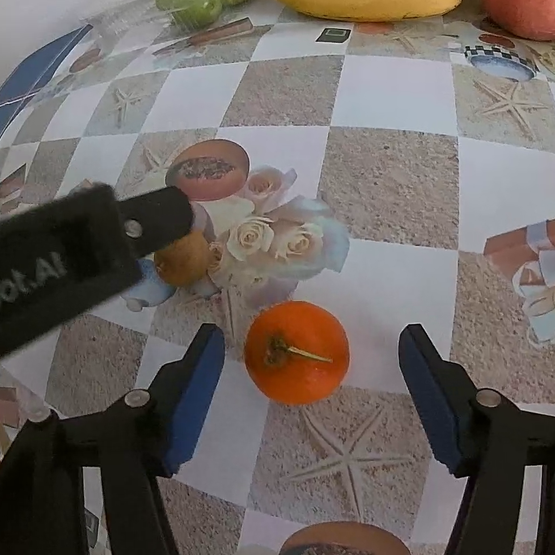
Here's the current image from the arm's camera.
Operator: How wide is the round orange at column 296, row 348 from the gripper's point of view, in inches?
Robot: 1.4 in
